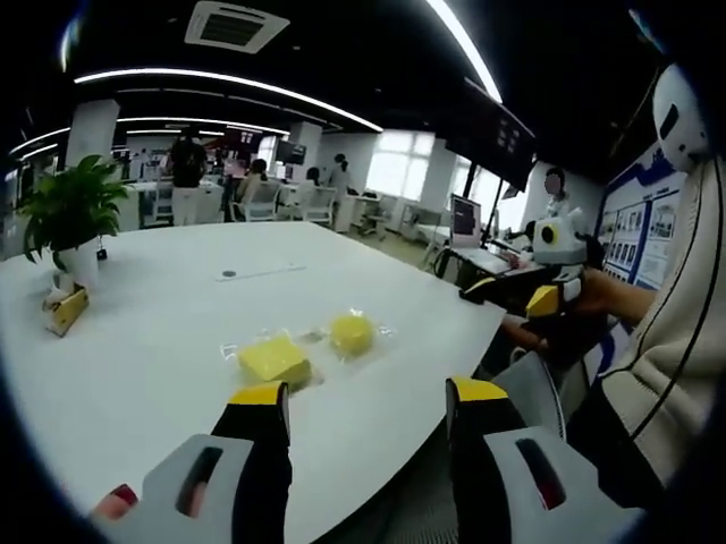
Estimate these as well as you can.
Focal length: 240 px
What's the distance from my viewpoint to the square yellow silicone block near (273, 359)?
30.4 cm
Please report the distance between the lens and the rounder yellow silicone block near (352, 333).
41.7 cm
What width must the gripper clear to close on the rounder yellow silicone block near (352, 333)?
8.4 cm
